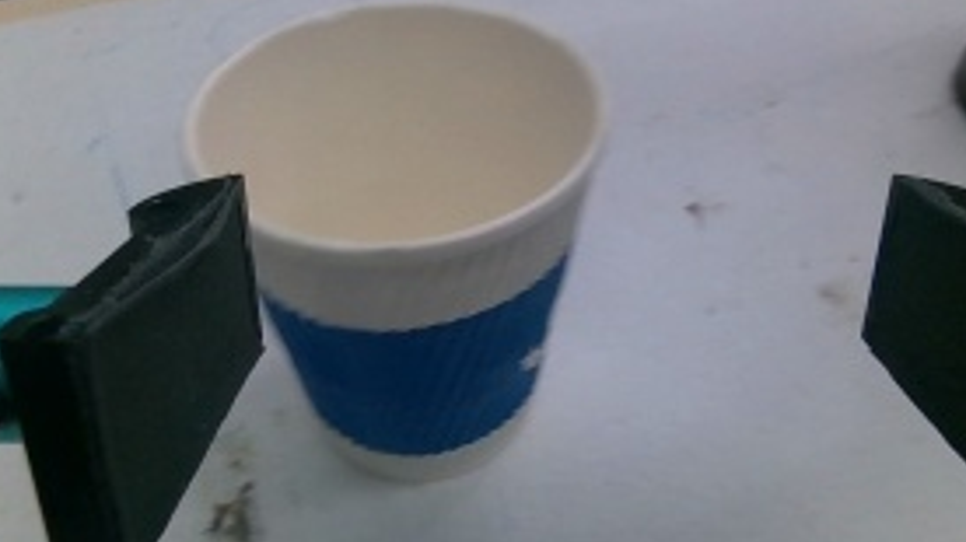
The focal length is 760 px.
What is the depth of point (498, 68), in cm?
16.8
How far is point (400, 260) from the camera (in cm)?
12.2
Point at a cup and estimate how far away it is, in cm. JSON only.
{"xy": [404, 120], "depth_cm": 17.7}
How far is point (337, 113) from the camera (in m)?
0.173
